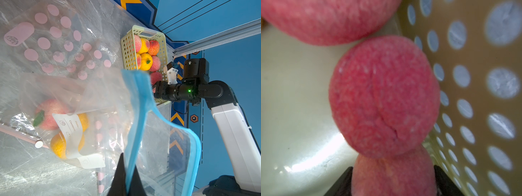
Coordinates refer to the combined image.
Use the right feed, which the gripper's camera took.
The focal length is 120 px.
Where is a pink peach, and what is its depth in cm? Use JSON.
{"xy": [392, 187], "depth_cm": 6.4}
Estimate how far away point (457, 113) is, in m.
0.06
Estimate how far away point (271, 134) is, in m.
0.09
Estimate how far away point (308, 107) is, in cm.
8.8
